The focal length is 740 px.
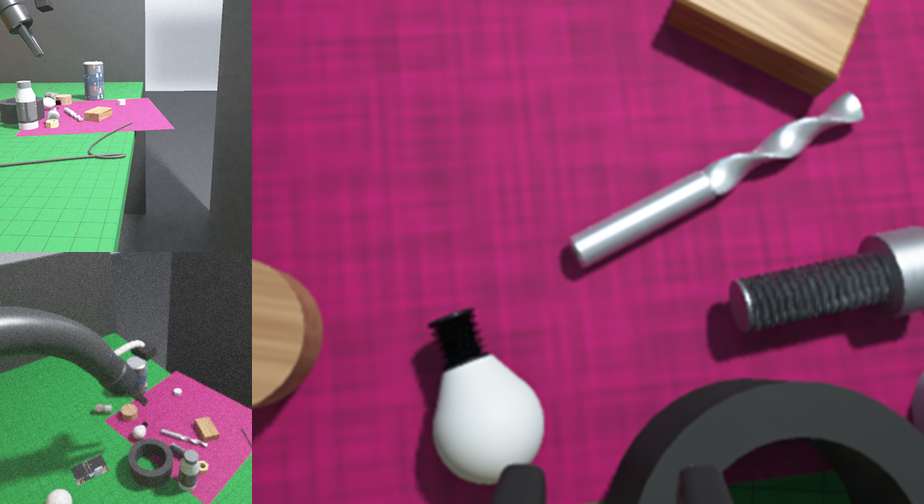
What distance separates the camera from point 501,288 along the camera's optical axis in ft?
0.885

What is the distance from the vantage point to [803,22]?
0.276 m

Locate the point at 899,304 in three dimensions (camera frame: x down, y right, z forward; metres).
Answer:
(0.018, 0.110, 0.262)

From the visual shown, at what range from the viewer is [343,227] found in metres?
0.266

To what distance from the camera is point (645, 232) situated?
10.61 inches

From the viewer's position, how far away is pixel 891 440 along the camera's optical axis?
0.229 meters

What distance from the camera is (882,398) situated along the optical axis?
0.280 metres

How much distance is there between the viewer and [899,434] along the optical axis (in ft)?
0.753

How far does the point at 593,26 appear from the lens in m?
0.289

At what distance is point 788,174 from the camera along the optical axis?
0.950 ft
